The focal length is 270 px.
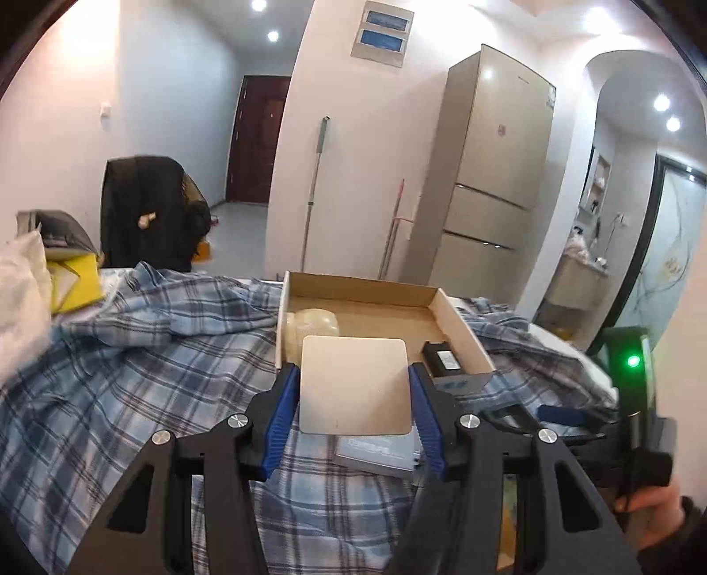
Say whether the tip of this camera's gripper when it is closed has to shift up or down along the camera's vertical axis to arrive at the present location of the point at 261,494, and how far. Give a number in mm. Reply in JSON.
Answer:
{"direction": "down", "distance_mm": 100}

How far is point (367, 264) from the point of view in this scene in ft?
6.037

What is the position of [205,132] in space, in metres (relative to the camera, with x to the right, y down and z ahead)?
(-1.838, -2.058, 2.531)

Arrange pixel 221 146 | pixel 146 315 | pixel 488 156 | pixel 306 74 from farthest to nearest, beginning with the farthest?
1. pixel 221 146
2. pixel 306 74
3. pixel 488 156
4. pixel 146 315

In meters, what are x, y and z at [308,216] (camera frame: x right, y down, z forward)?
(-0.281, -0.514, 1.633)

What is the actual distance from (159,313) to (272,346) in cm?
14.0

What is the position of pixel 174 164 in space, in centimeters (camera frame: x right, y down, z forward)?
(-91.7, -68.5, 104.2)

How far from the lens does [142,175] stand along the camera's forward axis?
0.931m

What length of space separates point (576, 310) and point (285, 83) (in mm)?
4791

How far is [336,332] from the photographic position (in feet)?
0.781

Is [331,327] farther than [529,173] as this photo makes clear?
No

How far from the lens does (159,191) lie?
3.332ft

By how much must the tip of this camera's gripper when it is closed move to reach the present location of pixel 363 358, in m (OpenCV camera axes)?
(0.004, -0.009, -0.014)

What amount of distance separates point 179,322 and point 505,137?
58.21 inches

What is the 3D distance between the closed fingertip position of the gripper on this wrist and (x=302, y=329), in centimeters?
11.0

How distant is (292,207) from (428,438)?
169.9 centimetres

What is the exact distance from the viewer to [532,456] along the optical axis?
55mm

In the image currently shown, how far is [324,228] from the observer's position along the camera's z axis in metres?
1.692

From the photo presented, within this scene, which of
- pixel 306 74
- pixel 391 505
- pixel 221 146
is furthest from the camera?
pixel 221 146

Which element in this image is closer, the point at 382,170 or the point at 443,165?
the point at 443,165

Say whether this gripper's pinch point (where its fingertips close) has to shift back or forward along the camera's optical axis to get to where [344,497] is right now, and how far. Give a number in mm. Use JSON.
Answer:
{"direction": "forward", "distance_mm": 36}

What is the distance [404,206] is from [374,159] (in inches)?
14.18

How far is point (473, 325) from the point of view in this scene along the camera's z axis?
1.318 feet

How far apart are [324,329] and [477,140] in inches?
50.80

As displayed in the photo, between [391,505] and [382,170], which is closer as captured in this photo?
[391,505]

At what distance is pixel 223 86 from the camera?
2.480m

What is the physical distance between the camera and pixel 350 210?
1.653m
